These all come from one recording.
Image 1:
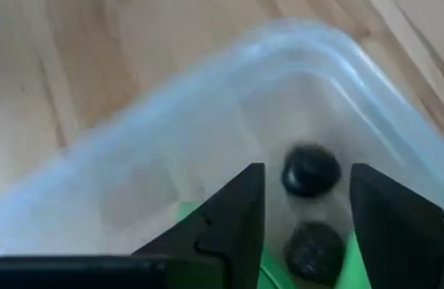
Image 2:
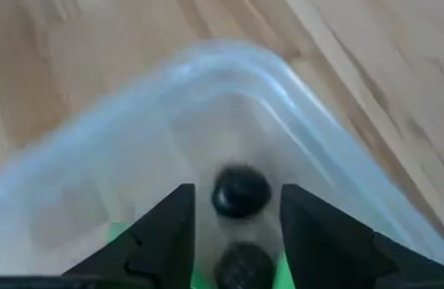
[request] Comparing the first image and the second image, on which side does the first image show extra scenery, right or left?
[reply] left
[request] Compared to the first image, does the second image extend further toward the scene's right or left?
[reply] right
